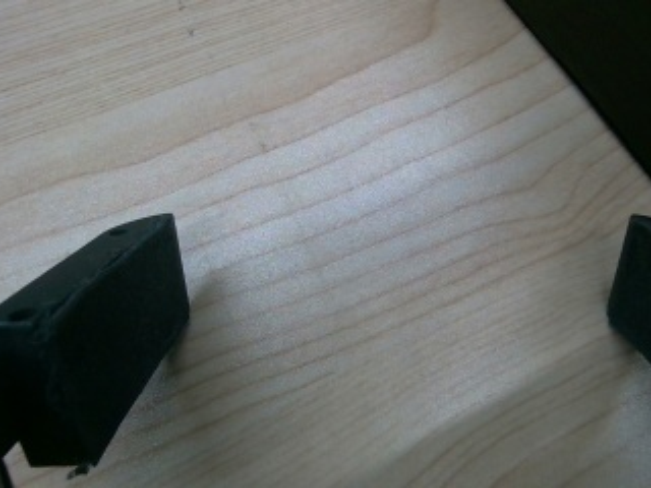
Which is the closer of the two, point (491, 125) or point (566, 367)?

point (566, 367)

Okay, point (308, 375) versus point (399, 90): which one's closer to the camera?

point (308, 375)

Quick one: depth of point (31, 123)? [centimeters]

12.2cm

Say the depth of point (637, 49). [centimeters]

9.3cm

